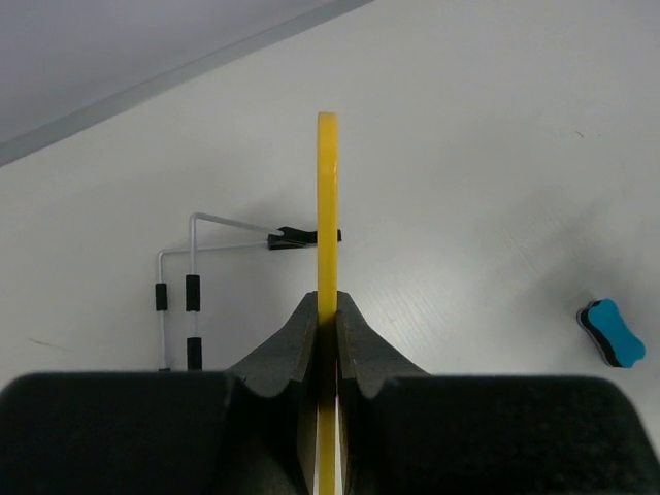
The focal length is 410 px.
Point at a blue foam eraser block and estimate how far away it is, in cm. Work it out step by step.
Pixel: (622, 350)
Edge pixels: (590, 303), (633, 365)
Size in the image = sqrt((633 - 590)^2 + (365 - 303)^2) = 75 px
Actual size ≈ 7.6 cm
Depth = focal length * actual size / size in the image = 410 * 7.6 / 75 = 41.5 cm
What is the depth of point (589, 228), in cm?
47.8
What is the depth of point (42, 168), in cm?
40.4
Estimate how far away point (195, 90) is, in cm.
44.7
